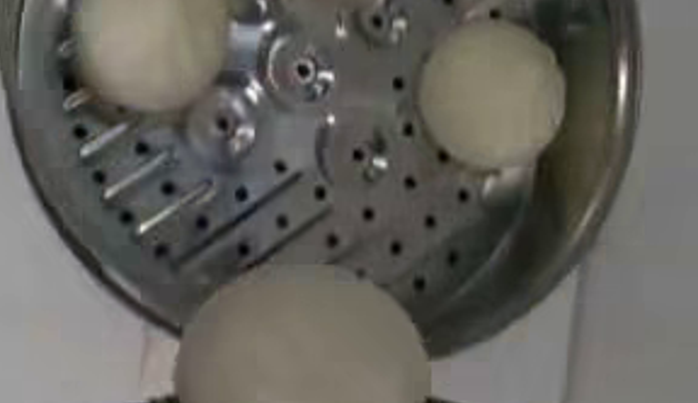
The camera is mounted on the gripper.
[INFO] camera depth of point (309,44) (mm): 418
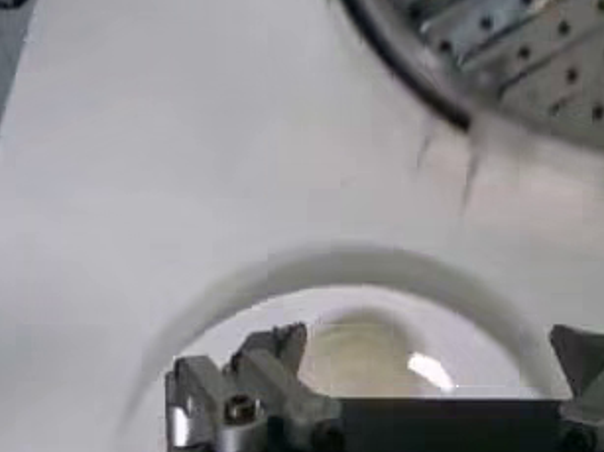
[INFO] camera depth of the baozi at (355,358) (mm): 460
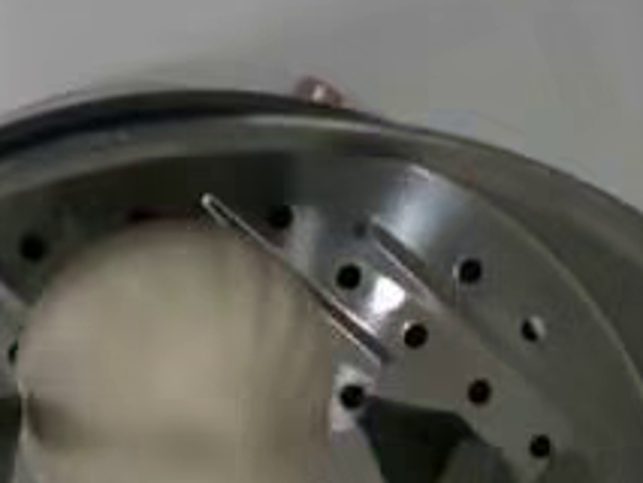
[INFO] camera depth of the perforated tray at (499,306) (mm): 280
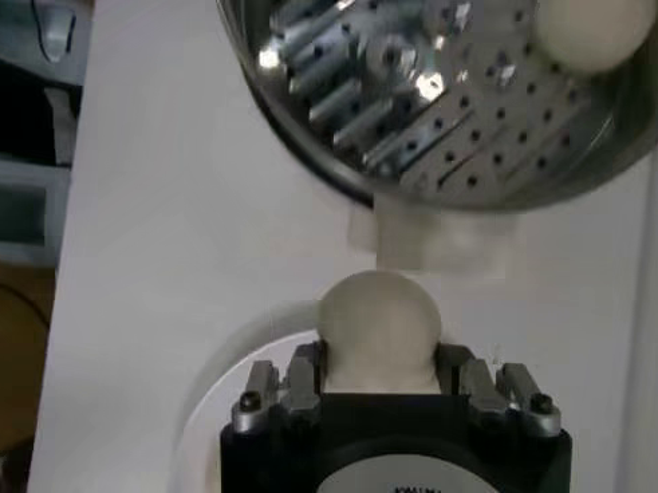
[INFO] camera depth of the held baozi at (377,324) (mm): 220
